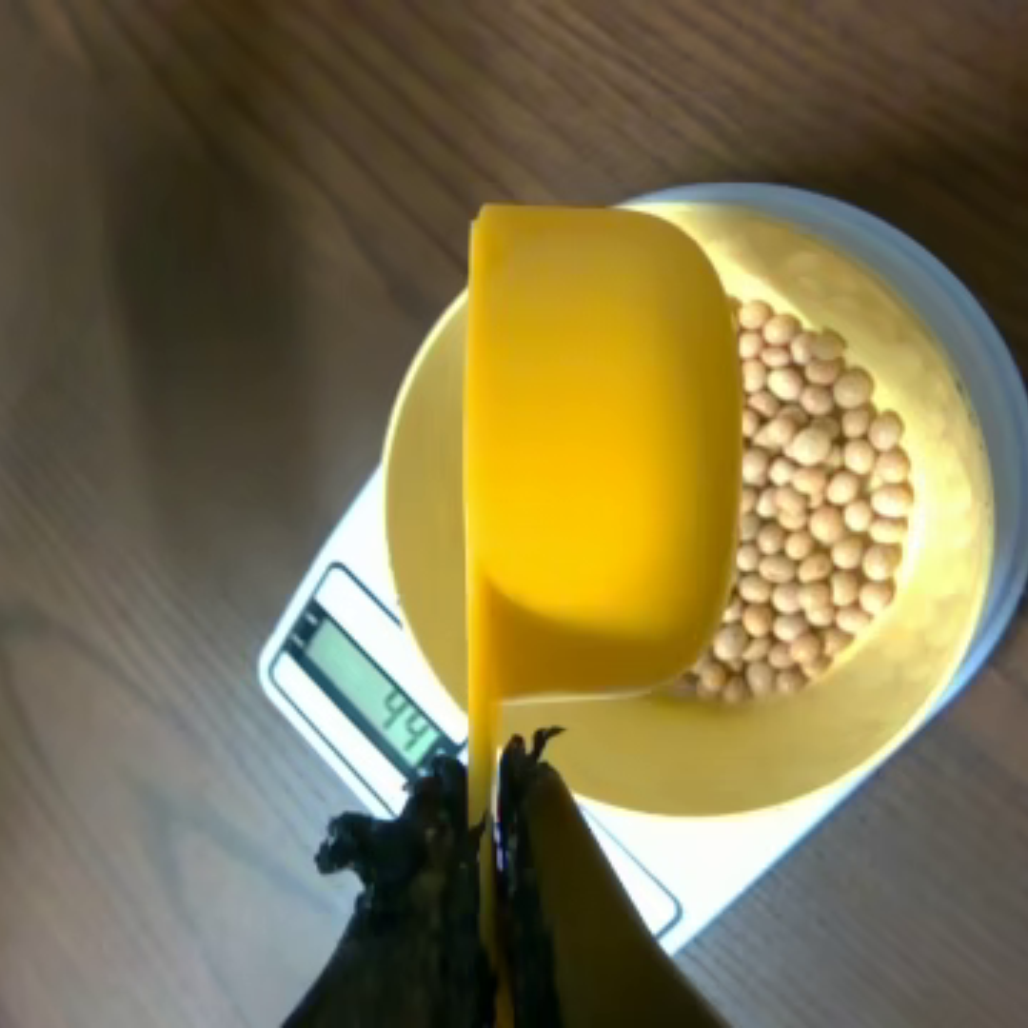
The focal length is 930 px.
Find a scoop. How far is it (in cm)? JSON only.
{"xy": [598, 366], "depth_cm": 9.9}
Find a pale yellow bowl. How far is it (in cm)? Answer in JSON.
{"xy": [661, 755], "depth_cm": 19.7}
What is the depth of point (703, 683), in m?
0.210
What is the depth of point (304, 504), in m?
0.315
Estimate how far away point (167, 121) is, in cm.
32.9
